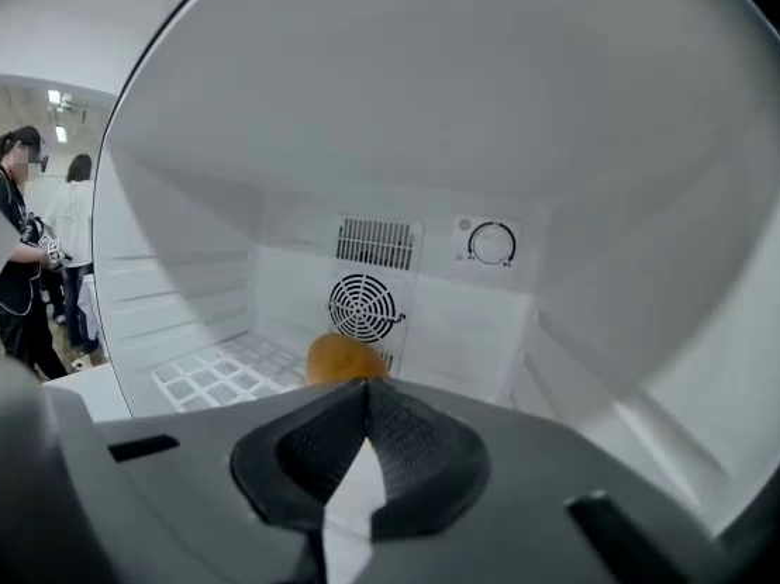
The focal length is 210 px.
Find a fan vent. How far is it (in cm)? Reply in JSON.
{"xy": [363, 306], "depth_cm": 23.4}
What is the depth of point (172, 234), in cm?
18.1
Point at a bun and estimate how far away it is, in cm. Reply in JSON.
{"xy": [340, 359], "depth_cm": 16.3}
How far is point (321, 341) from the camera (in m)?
0.190
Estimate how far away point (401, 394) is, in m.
0.093
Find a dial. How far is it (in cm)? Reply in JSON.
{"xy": [487, 244], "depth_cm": 18.8}
